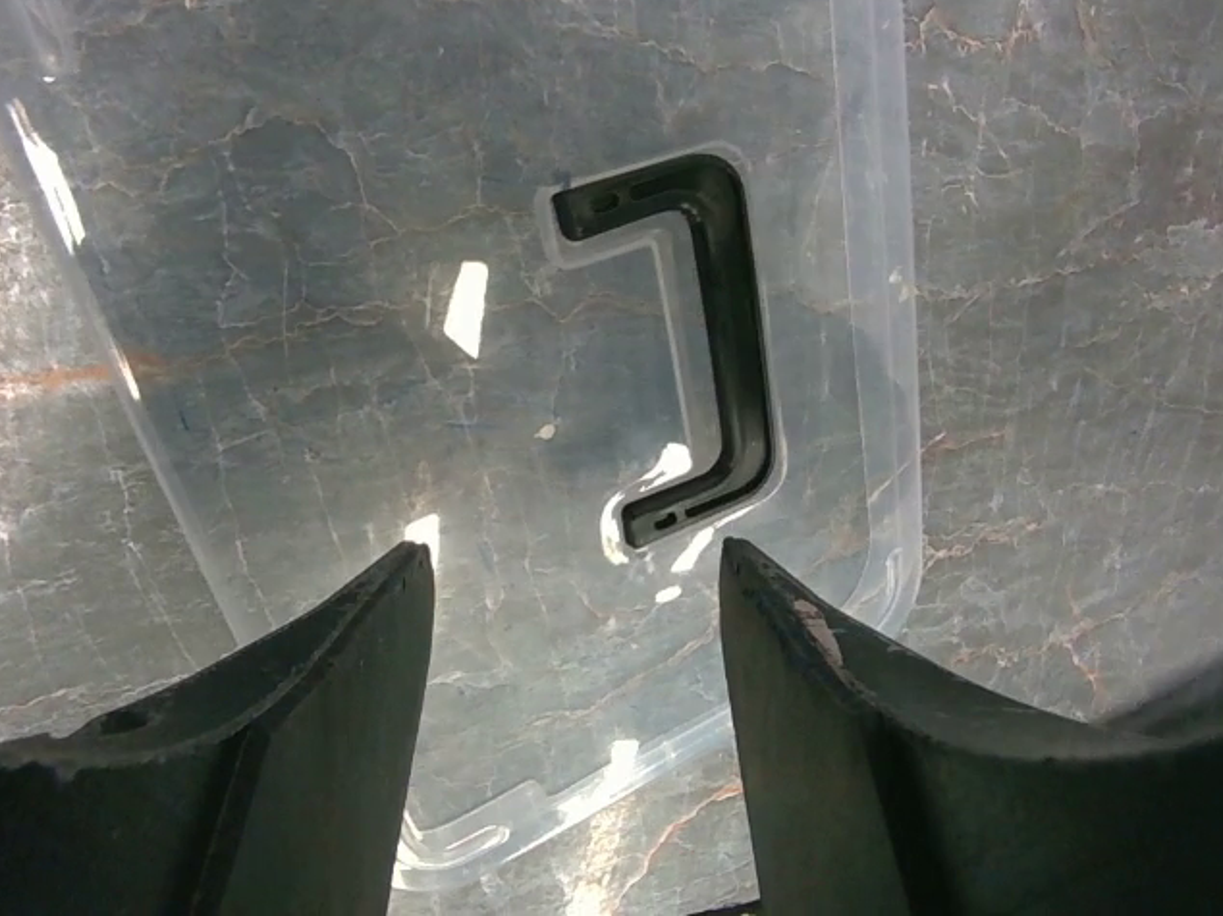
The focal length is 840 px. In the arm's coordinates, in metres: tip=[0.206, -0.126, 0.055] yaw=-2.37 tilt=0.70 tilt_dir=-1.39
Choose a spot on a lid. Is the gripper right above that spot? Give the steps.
Lid: at (489, 232)
Where the gripper would land: (485, 479)
Error right in the image ≈ 0.003 m
Error up in the image ≈ 0.054 m
Image right, in the arm's axes = (cos(yaw), sin(yaw)) = (cos(-2.37), sin(-2.37)) = (-0.717, -0.697)
Image up, in the arm's axes = (-sin(yaw), cos(yaw)) = (0.697, -0.717)
Move = error right × image right + error up × image up = 0.003 × (-0.717, -0.697) + 0.054 × (0.697, -0.717) = (0.035, -0.041) m
Goal = tip + move = (0.206, -0.126) + (0.035, -0.041) = (0.241, -0.167) m
Distance to move = √(0.035² + (-0.041)²) = 0.054 m
Lined up (within 0.02 m)? 0.054 ≥ 0.02, so no
